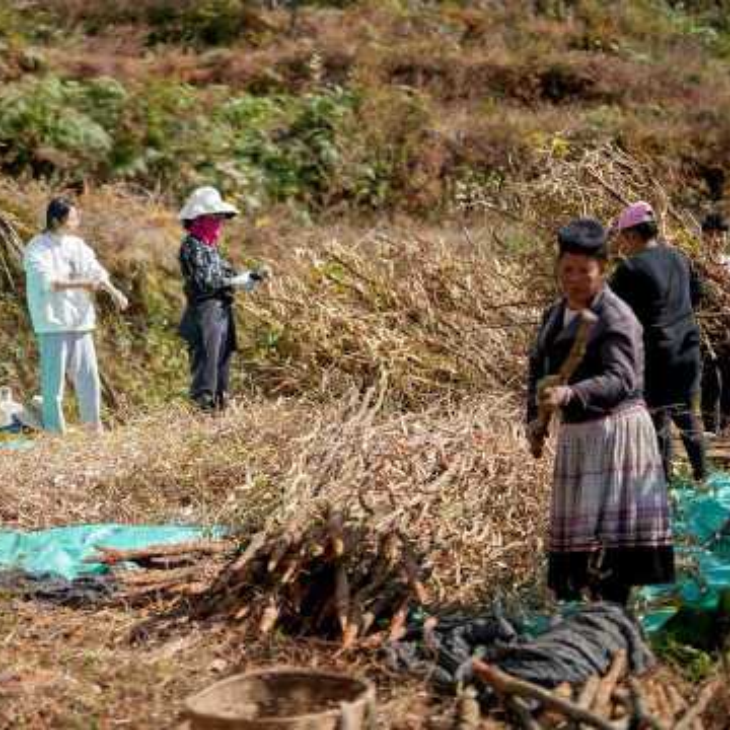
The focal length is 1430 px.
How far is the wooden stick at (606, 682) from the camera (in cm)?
395.7
